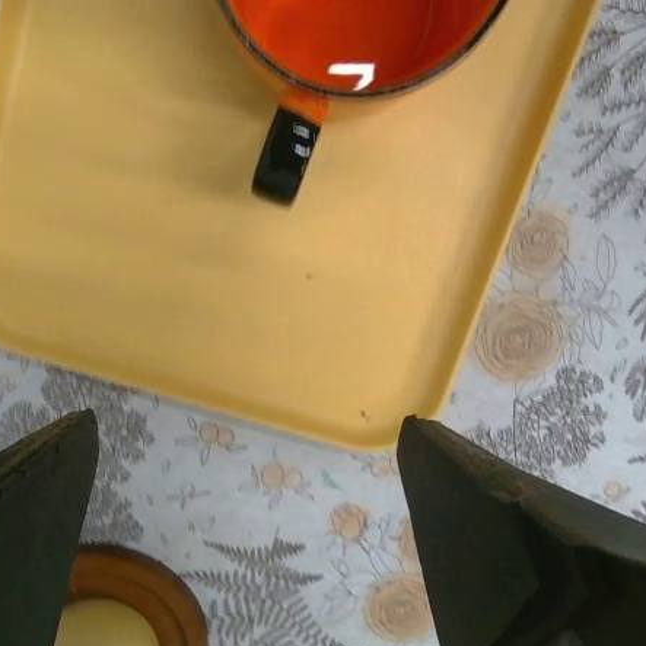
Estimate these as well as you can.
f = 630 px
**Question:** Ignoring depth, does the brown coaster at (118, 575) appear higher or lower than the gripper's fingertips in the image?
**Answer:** lower

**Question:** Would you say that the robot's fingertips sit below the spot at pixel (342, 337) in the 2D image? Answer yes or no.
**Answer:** yes

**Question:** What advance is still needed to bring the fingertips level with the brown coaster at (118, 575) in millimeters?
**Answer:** 31 millimetres

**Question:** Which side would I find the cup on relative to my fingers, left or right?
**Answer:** right

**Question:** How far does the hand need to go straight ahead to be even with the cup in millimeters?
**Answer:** 173 millimetres

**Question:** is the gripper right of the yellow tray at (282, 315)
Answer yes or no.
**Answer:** no

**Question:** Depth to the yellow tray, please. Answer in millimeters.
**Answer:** 278 millimetres

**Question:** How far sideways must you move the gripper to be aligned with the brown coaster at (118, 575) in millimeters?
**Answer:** 65 millimetres to the left

